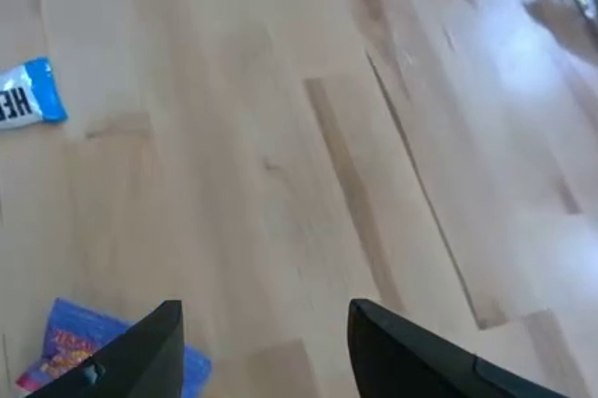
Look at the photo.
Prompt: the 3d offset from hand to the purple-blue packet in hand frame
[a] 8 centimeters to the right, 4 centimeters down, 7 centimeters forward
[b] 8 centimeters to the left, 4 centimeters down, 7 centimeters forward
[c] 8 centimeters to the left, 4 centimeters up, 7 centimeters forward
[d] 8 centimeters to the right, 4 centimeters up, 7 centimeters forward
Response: b

